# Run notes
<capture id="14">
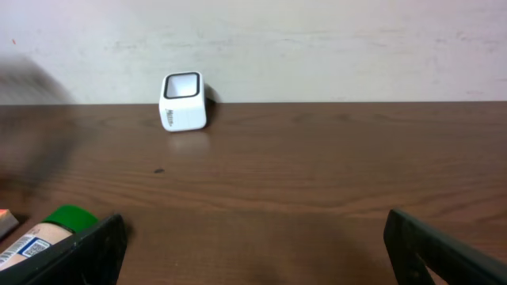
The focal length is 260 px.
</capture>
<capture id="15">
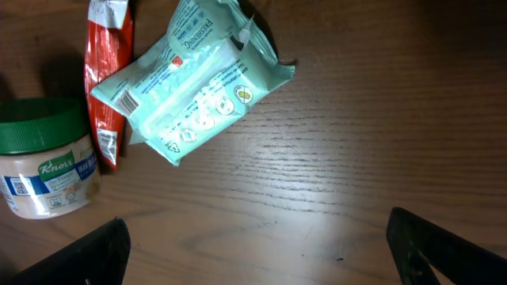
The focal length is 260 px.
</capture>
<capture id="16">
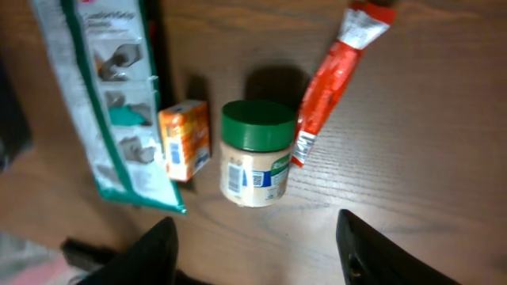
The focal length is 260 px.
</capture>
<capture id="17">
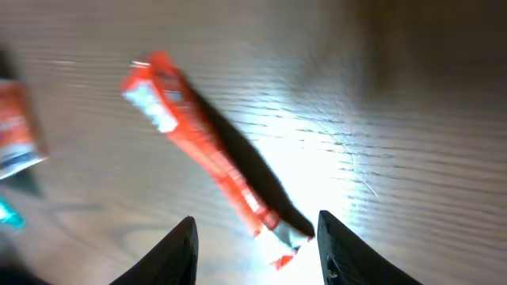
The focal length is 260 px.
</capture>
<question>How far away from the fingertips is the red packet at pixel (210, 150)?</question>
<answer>Approximately 6.4 centimeters</answer>
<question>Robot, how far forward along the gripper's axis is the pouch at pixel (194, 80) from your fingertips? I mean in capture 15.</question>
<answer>Approximately 8.1 centimeters</answer>
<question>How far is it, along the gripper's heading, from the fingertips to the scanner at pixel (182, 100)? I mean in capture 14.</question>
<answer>Approximately 40.7 centimeters</answer>
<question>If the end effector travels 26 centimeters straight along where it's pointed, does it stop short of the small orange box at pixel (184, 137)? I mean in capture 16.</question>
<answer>No</answer>
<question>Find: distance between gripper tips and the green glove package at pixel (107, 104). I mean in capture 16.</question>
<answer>Approximately 24.2 centimeters</answer>
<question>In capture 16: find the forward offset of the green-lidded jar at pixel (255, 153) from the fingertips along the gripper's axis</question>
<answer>Approximately 11.4 centimeters</answer>
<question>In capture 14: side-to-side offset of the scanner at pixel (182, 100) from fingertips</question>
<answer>13.4 centimeters to the left</answer>
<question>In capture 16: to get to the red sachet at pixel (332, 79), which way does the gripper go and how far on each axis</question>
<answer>6.6 centimeters to the right, 3.0 centimeters up, 14.0 centimeters forward</answer>
